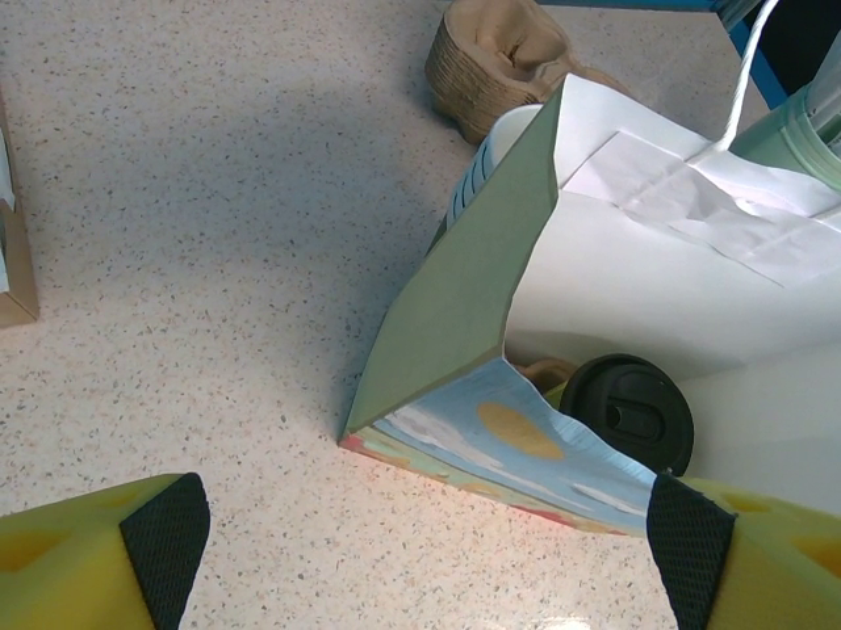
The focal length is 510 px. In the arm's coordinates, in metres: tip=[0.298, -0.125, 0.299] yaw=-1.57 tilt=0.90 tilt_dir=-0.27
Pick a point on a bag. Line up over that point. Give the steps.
Bag: pixel (618, 235)
Spot straight below the gripper: (290, 512)
Error right in the image ≈ 0.128 m
Error up in the image ≈ 0.129 m
Image right, in the arm's axes = (cos(yaw), sin(yaw)) = (cos(-1.57), sin(-1.57)) = (0.001, -1.000)
Image up, in the arm's axes = (-sin(yaw), cos(yaw)) = (1.000, 0.001)
Move = error right × image right + error up × image up = 0.128 × (0.001, -1.000) + 0.129 × (1.000, 0.001) = (0.129, -0.128) m
New position = tip + move = (0.298, -0.125) + (0.129, -0.128) = (0.427, -0.253) m
Distance to move = √(0.129² + (-0.128)²) = 0.182 m
Lined up before moving (within 0.02 m)? 0.182 ≥ 0.02, so no
